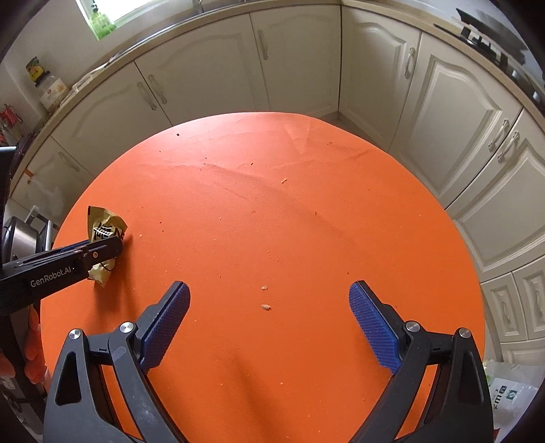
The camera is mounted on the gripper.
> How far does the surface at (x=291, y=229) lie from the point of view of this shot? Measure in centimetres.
14.8 centimetres
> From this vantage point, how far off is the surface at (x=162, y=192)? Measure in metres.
0.185 metres
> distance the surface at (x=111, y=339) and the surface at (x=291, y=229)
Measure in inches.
5.0 inches
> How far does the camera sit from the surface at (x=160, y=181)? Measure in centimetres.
19.3 centimetres
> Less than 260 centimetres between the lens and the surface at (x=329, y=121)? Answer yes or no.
Yes
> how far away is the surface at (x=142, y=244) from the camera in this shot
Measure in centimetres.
16.5 centimetres
